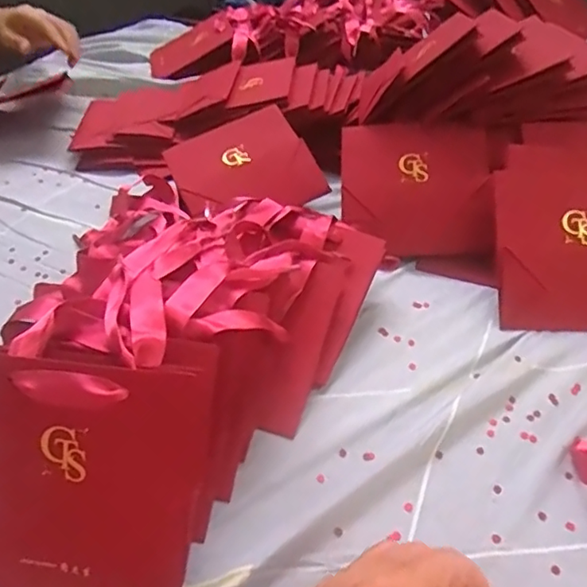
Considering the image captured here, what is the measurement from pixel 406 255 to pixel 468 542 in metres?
0.270

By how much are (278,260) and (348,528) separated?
0.633ft

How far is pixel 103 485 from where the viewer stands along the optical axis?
12.27 inches

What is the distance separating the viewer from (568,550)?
0.341 metres

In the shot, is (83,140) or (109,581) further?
(83,140)

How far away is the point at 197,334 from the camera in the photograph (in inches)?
13.87

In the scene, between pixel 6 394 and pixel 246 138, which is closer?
pixel 6 394

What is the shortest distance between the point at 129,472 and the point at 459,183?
15.84 inches

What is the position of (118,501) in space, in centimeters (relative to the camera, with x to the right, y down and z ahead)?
(-9.6, 11.4, 31.2)

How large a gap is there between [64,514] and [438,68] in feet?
1.626

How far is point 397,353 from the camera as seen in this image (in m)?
0.457

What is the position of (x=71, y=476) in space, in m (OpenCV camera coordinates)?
(-0.121, 0.100, 0.311)

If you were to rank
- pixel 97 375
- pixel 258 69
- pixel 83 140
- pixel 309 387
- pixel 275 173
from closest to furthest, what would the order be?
1. pixel 97 375
2. pixel 309 387
3. pixel 275 173
4. pixel 83 140
5. pixel 258 69

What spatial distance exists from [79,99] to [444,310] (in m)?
0.667

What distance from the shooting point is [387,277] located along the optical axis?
0.523 meters

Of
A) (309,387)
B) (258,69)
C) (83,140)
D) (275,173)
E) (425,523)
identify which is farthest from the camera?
(258,69)

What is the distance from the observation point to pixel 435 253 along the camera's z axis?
21.17 inches

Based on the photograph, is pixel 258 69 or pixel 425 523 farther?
pixel 258 69

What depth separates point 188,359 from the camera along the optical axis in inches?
13.14

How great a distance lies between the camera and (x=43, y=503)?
1.036 ft

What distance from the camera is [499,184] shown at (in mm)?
504

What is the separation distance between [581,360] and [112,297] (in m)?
0.360

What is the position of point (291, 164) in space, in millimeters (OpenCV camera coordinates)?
(-2, -138, 606)
